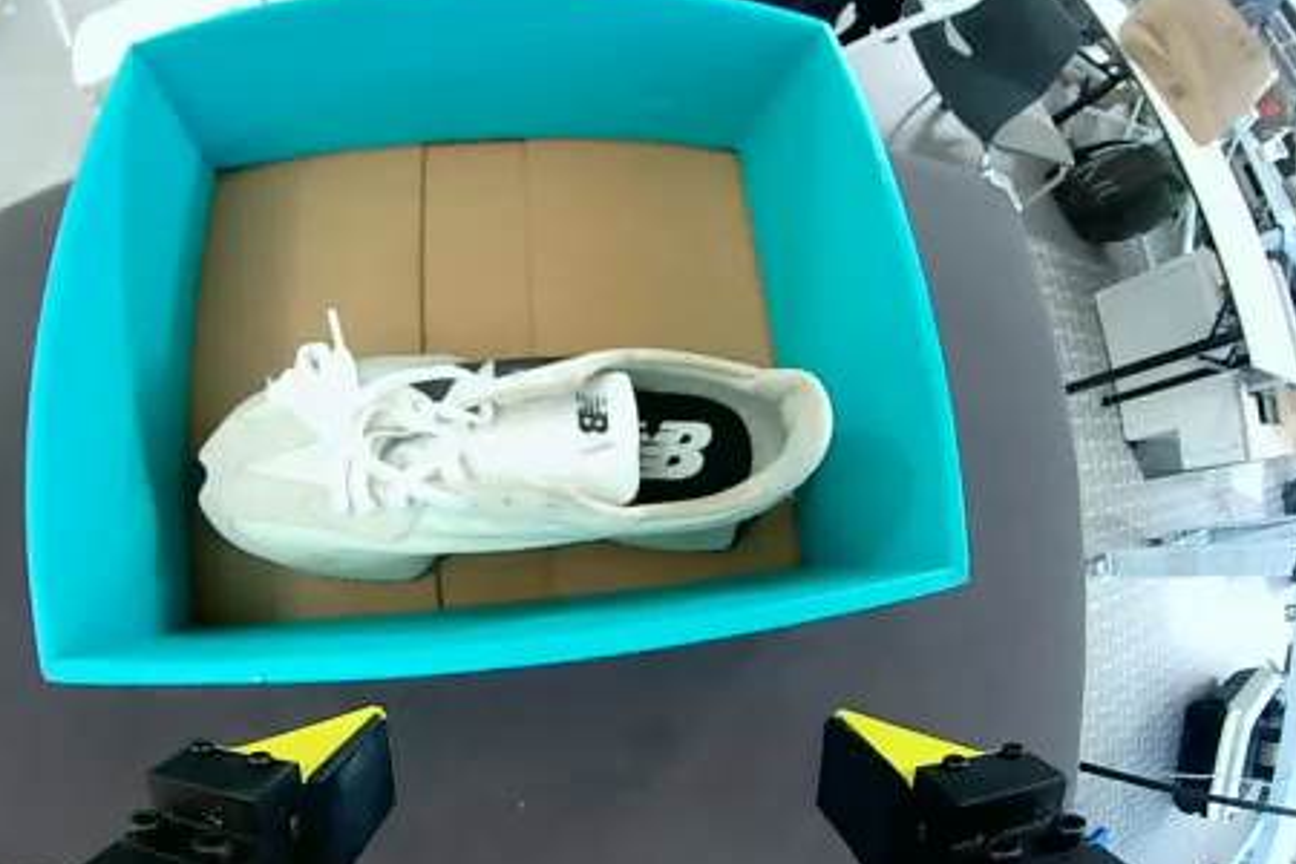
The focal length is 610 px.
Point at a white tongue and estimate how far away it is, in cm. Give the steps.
Location: (565, 439)
Edges: (468, 437), (637, 437)
Size in the image = 637 - 468 = 169 px
Physical size: about 6.5 cm
Depth = focal length * physical size / size in the image = 610 * 6.5 / 169 = 23.5 cm
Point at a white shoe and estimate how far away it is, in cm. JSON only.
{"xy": [361, 470], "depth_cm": 22.3}
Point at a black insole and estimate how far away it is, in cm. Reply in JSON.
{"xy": [695, 442], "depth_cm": 27.6}
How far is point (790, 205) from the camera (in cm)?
31.7
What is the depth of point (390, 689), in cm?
30.2
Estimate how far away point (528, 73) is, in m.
0.27
